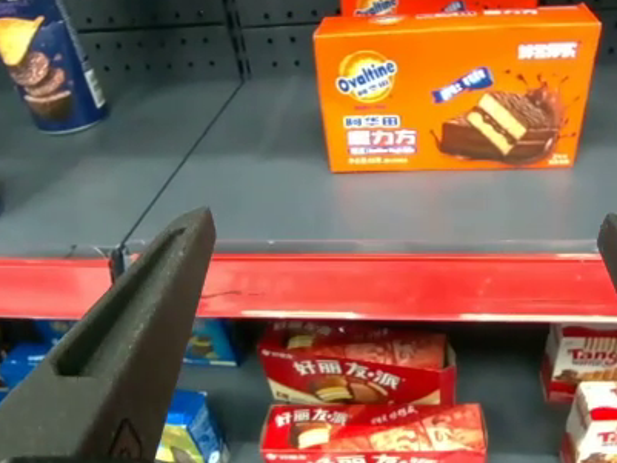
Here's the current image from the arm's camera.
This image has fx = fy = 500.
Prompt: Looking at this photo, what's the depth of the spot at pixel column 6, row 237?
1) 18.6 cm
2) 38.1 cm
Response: 2

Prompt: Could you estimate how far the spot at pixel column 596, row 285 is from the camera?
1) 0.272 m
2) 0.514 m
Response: 1

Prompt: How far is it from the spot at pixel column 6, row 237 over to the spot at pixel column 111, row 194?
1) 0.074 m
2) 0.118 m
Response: 1

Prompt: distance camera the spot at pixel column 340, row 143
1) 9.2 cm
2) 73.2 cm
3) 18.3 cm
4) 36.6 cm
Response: 4

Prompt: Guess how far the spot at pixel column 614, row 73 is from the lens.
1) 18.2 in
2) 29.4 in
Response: 1

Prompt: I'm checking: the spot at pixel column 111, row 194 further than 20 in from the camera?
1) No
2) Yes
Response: 1

